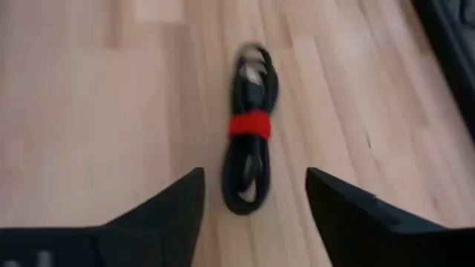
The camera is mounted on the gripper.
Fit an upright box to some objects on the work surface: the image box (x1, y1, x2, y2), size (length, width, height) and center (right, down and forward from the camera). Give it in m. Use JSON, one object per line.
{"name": "black bundled cable", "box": [221, 44, 278, 215], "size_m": [0.142, 0.035, 0.023], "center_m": [0.011, -0.013, 0.183]}

